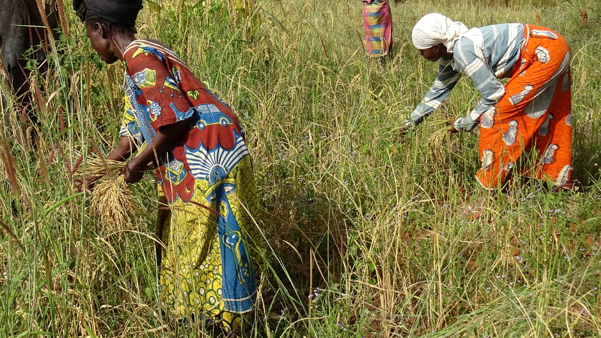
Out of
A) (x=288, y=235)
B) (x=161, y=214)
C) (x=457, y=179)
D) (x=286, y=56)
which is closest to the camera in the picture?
(x=161, y=214)

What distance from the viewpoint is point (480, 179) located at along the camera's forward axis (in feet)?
10.7

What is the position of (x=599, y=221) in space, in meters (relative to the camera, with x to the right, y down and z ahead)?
(1.38, 0.24, 2.91)

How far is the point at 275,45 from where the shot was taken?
13.6 ft

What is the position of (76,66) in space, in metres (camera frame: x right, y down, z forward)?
(-1.14, -0.52, 2.98)

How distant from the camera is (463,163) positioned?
361cm

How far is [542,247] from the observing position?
8.32ft

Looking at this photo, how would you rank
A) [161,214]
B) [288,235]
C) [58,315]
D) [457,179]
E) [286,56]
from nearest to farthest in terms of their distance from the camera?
[58,315] → [161,214] → [288,235] → [457,179] → [286,56]

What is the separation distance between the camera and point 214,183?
2017mm

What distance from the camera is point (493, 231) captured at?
2.65m

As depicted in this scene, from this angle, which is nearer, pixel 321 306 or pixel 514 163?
pixel 321 306

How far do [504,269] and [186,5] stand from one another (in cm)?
265

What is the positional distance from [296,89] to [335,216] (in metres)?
1.26

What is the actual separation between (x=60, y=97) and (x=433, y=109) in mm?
1859

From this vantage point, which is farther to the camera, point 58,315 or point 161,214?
point 161,214

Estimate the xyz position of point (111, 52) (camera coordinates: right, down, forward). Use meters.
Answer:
(-0.66, -0.41, 2.07)

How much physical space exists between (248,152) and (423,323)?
901mm

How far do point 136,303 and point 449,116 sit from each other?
2576 mm

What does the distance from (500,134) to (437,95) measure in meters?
0.37

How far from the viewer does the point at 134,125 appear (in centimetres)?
216

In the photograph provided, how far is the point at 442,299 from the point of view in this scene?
2.33 metres

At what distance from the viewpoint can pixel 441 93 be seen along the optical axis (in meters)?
3.20
